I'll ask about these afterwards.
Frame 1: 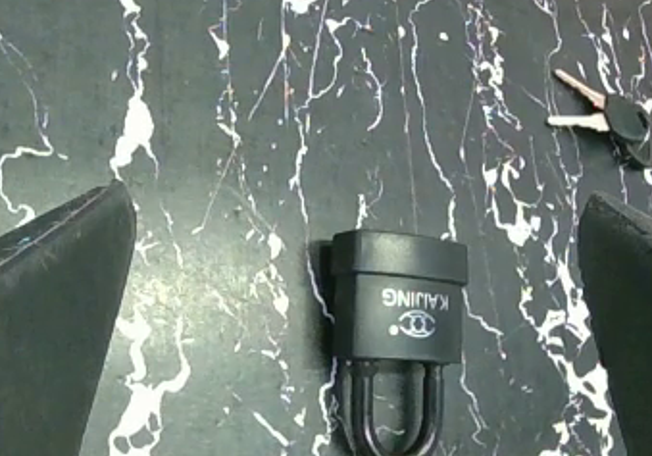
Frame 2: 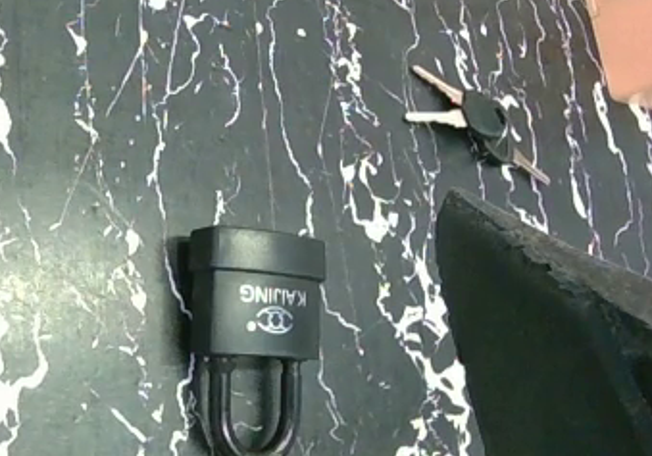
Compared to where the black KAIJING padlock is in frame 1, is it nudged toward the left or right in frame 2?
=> left
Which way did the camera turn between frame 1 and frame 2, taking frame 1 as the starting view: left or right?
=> right
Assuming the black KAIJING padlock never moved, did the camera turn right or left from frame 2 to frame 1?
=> left
